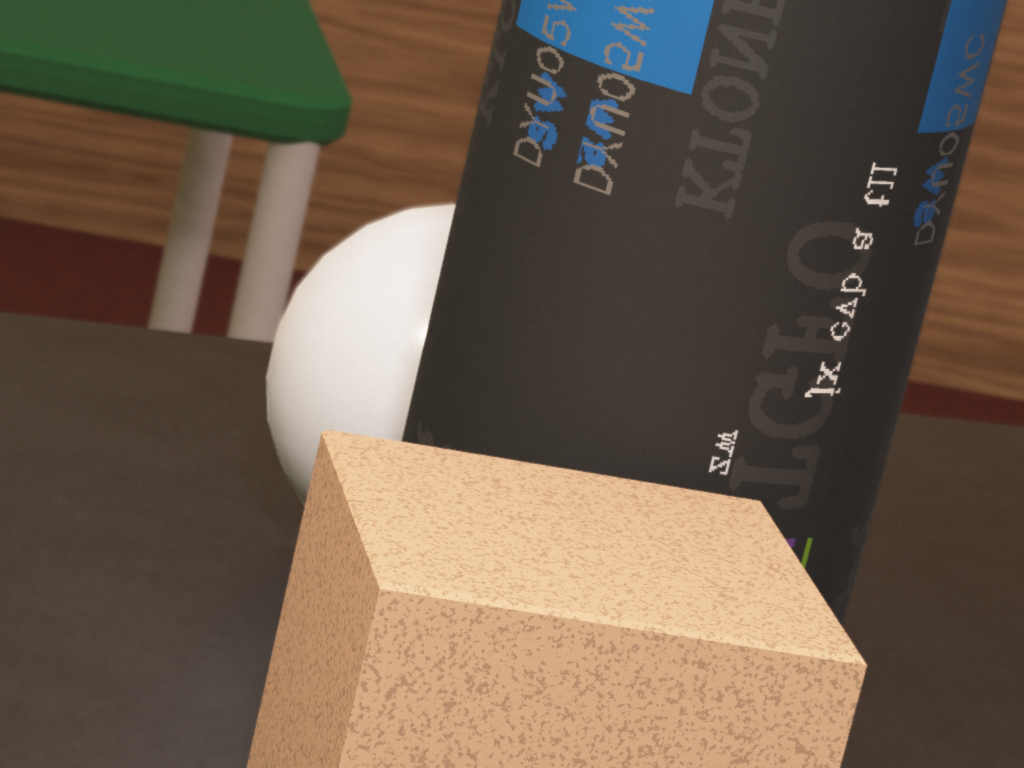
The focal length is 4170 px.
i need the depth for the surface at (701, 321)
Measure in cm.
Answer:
62.2 centimeters
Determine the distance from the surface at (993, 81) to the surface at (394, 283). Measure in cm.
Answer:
310.0 centimeters
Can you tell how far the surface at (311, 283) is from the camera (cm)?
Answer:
73.5 centimeters
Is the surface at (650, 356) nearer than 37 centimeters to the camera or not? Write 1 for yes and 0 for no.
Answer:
0
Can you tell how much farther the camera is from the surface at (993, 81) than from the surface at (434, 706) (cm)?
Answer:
321.9 centimeters
